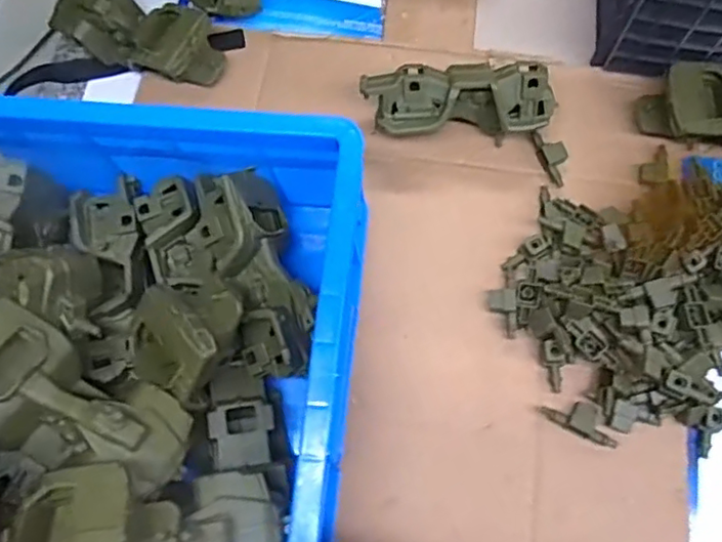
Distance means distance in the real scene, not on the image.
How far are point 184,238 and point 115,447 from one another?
0.199 meters

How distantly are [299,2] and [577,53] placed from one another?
34.8cm

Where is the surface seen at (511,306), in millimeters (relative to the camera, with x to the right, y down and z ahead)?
(141, 33, 571)

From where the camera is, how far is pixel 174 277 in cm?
55.5

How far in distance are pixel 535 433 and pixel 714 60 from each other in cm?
40.7

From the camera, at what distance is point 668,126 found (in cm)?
57.6

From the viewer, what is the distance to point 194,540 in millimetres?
400

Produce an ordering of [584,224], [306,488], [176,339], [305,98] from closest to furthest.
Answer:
1. [306,488]
2. [176,339]
3. [584,224]
4. [305,98]

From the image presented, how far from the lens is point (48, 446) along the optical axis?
451 mm

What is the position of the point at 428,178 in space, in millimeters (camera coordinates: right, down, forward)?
(69, -93, 618)

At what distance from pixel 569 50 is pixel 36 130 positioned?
0.608 m

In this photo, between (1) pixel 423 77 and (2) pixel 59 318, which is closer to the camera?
(2) pixel 59 318

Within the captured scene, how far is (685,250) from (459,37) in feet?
1.082

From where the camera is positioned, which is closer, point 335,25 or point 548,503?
point 548,503

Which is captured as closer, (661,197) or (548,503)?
(548,503)

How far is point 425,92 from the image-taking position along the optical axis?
22.89 inches

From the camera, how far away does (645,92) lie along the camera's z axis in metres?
0.610

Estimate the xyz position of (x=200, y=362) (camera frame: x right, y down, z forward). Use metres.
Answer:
(-0.112, 0.063, 0.446)

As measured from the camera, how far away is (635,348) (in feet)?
1.717

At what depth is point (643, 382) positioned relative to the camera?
535 millimetres

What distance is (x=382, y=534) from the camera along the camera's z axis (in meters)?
0.540

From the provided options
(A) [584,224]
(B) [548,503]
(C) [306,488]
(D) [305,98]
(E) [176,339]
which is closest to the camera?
(C) [306,488]

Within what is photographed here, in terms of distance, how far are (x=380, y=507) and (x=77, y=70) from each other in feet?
1.829
